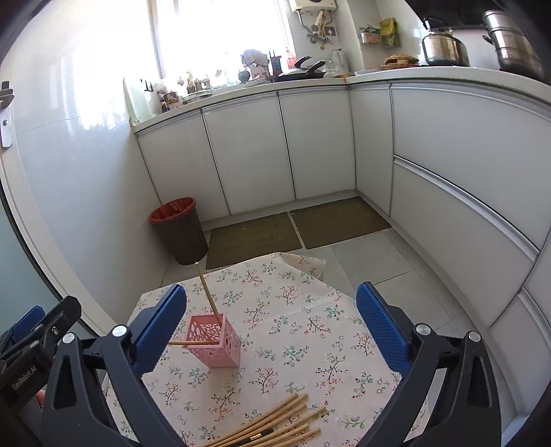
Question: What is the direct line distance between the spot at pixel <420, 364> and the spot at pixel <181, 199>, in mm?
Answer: About 1211 millimetres.

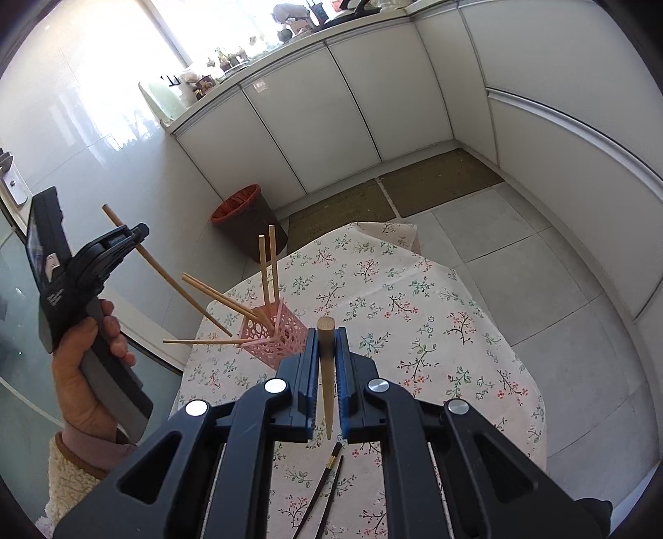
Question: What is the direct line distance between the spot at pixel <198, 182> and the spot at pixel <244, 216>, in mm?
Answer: About 349 millimetres.

